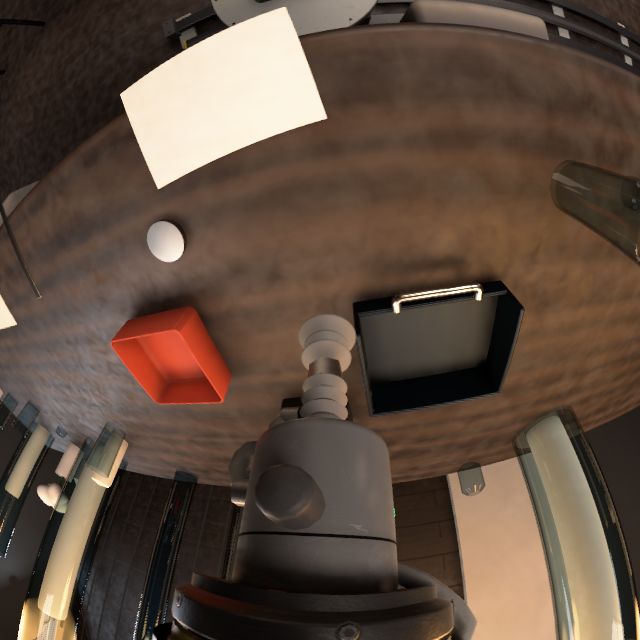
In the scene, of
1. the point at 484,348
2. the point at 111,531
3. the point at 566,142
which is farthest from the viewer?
the point at 111,531

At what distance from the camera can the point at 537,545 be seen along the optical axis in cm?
99.7

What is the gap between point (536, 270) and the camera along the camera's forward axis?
27.4 centimetres

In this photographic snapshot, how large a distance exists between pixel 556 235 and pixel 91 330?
672 mm

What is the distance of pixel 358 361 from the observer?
371mm

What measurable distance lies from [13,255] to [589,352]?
102.4 cm

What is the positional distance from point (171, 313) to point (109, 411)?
16.84 inches

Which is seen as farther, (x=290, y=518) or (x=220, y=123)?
(x=220, y=123)

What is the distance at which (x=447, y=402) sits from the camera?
329 millimetres

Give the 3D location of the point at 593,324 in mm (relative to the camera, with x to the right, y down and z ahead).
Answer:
(442, 7, 314)

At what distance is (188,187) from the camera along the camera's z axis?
242 mm

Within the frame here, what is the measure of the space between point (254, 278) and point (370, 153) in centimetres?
17.4

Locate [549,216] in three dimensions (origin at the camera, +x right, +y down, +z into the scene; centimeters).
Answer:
(25.5, -11.5, 23.3)

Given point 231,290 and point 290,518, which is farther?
point 231,290

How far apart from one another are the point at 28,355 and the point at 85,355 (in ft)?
0.911

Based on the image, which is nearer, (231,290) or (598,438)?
(231,290)

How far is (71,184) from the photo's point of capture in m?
0.227

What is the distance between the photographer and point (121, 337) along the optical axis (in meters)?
0.305

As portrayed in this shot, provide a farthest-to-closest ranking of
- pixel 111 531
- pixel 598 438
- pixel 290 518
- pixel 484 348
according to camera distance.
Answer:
pixel 111 531
pixel 598 438
pixel 484 348
pixel 290 518

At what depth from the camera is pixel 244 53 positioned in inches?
6.46

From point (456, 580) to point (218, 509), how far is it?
1.741m

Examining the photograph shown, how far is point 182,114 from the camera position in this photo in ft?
0.643

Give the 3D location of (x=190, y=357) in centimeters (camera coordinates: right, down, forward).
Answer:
(-18.5, 5.4, 37.9)
